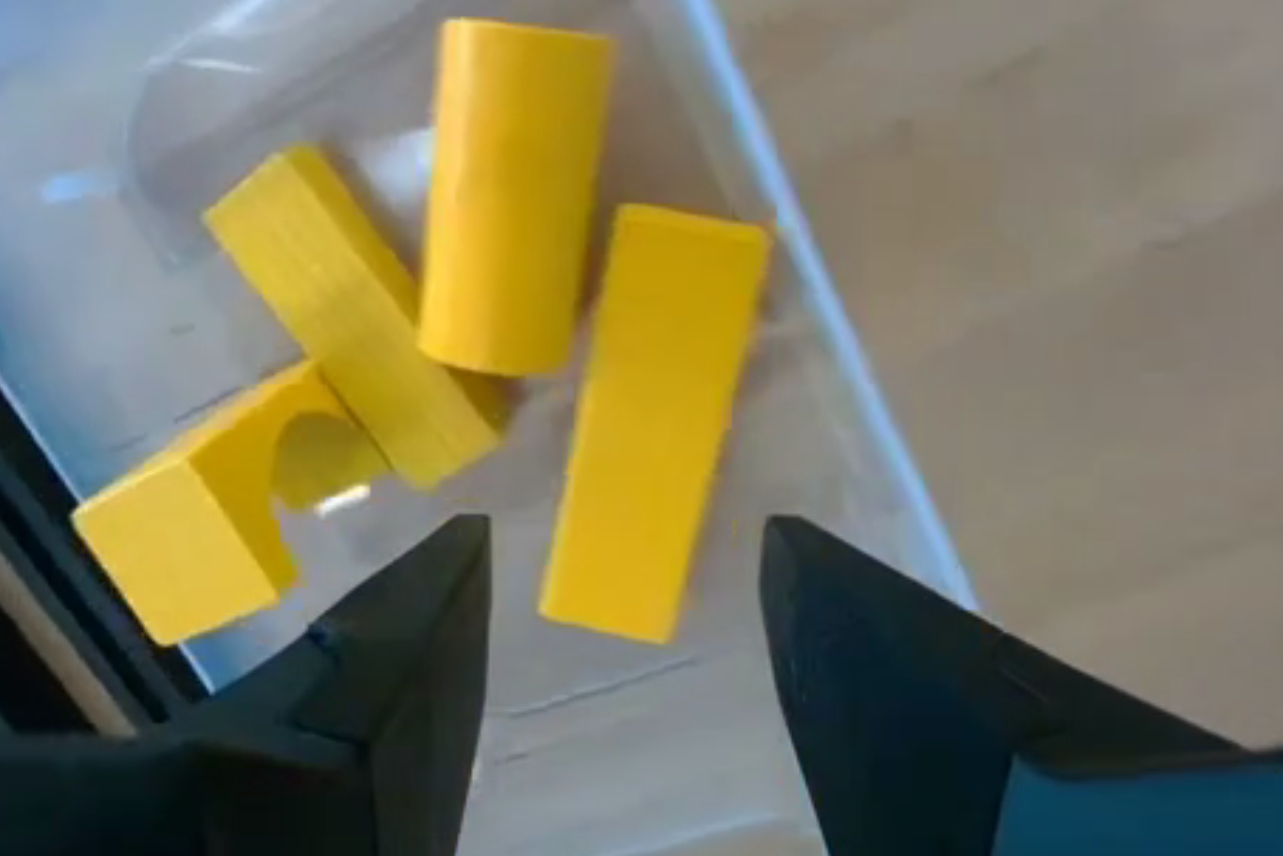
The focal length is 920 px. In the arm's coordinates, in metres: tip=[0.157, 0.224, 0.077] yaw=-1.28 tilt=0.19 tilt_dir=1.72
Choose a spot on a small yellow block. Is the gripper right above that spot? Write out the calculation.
Small yellow block: at (685, 258)
Going straight down, the gripper lands at: (682, 384)
Offset right in the picture ≈ -0.001 m
Offset up in the picture ≈ 0.024 m
Picture right, in the arm's axes = (cos(yaw), sin(yaw)) = (cos(-1.28), sin(-1.28)) = (0.287, -0.958)
Picture up, in the arm's axes = (-sin(yaw), cos(yaw)) = (0.958, 0.287)
Move = offset right × picture right + offset up × picture up = -0.001 × (0.287, -0.958) + 0.024 × (0.958, 0.287) = (0.023, 0.008) m
Target = tip + move = (0.157, 0.224) + (0.023, 0.008) = (0.180, 0.232) m
Distance to move = √(0.023² + 0.008²) = 0.024 m
Lined up (within 0.02 m)? 0.024 ≥ 0.02, so no
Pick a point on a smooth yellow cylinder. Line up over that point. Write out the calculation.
Smooth yellow cylinder: at (524, 74)
Going straight down, the gripper lands at: (682, 384)
Offset right in the picture ≈ -0.028 m
Offset up in the picture ≈ 0.056 m
Picture right, in the arm's axes = (cos(yaw), sin(yaw)) = (cos(-1.28), sin(-1.28)) = (0.287, -0.958)
Picture up, in the arm's axes = (-sin(yaw), cos(yaw)) = (0.958, 0.287)
Move = offset right × picture right + offset up × picture up = -0.028 × (0.287, -0.958) + 0.056 × (0.958, 0.287) = (0.046, 0.043) m
Target = tip + move = (0.157, 0.224) + (0.046, 0.043) = (0.203, 0.267) m
Distance to move = √(0.046² + 0.043²) = 0.063 m
Lined up before moving (within 0.02 m)? 0.063 ≥ 0.02, so no
